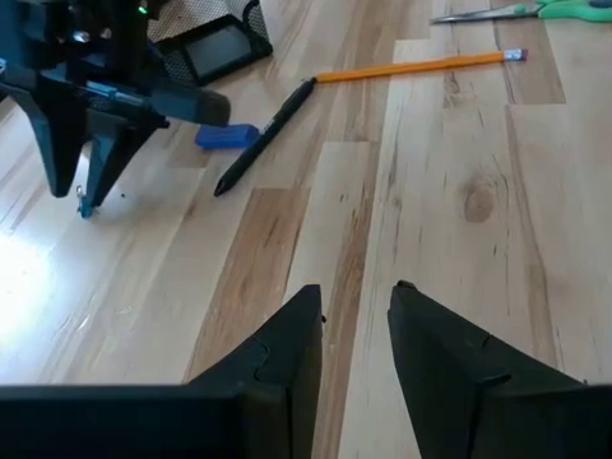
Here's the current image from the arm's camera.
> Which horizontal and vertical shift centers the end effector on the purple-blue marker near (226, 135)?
I'd say 87 millimeters left and 17 millimeters up.
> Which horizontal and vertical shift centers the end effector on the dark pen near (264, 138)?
I'd say 57 millimeters left and 16 millimeters up.
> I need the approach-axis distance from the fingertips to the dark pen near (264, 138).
Looks like 224 millimeters.
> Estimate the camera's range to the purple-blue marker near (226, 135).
321 millimeters from the camera.
